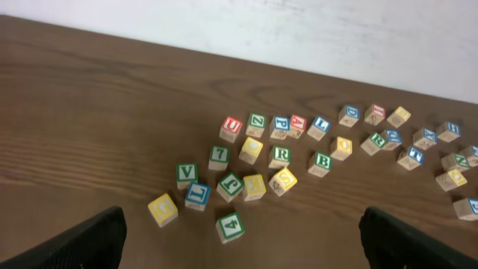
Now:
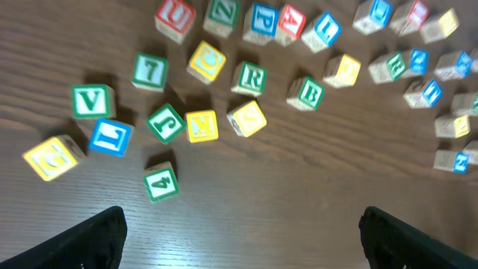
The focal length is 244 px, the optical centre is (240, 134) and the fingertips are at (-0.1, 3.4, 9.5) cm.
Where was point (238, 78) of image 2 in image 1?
[273, 156]
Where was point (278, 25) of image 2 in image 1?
[290, 125]
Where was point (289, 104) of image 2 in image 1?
[310, 173]
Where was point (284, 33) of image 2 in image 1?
[295, 129]
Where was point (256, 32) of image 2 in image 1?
[278, 129]
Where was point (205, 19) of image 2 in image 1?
[247, 126]
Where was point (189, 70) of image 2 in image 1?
[240, 156]
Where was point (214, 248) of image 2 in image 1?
out of view
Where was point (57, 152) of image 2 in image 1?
[166, 203]
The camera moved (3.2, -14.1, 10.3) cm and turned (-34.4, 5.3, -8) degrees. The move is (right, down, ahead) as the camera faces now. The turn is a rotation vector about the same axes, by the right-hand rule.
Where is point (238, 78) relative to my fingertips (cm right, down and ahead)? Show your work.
Same point in image 1: (273, 156)
Lens distortion: small
Without the rotation = (273, 156) rotated by (34.4, -5.3, 8) degrees = (260, 2)
Shift in y = 2 - 78 = -76 px
Pixels from centre = 2 - 134 = -132 px
Depth = (focal length · move down - pixels from centre · move ahead) / shift = (244 · (-14.1) - (-132) · 10.3) / (-76) = (-3440.4 - (-1359.6)) / (-76) = -2080.8 / (-76) = 27.4 cm
Right of the camera = (x - centre x) · depth / focal length = (238 - 240) · 27.4 / 244 = -0.2 cm
Down from the camera = (y - centre y) · depth / focal length = (78 - 134) · 27.4 / 244 = -6.3 cm
From the fingertips = (right, down, depth) - fingertips = (-0.2, -6.3, 27.4) - (-0.1, 3.4, 9.5) = (-0.1, -9.7, 17.9) cm
Between the fingers? no
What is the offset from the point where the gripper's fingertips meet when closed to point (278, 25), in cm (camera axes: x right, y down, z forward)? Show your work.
Same point in image 1: (290, 125)
Lens distortion: small
Without the rotation = (290, 125) rotated by (34.4, -5.3, 8) degrees = (288, -36)
Shift in y = -36 - 25 = -61 px
Pixels from centre = -36 - 134 = -170 px
Depth = (focal length · move down - pixels from centre · move ahead) / shift = (244 · (-14.1) - (-170) · 10.3) / (-61) = (-3440.4 - (-1751)) / (-61) = -1689.4 / (-61) = 27.7 cm
Right of the camera ≈ 4.4 cm
Down from the camera ≈ -12.6 cm
From the fingertips = (right, down, depth) - fingertips = (4.4, -12.6, 27.7) - (-0.1, 3.4, 9.5) = (4.5, -16.0, 18.2) cm
Between the fingers? no
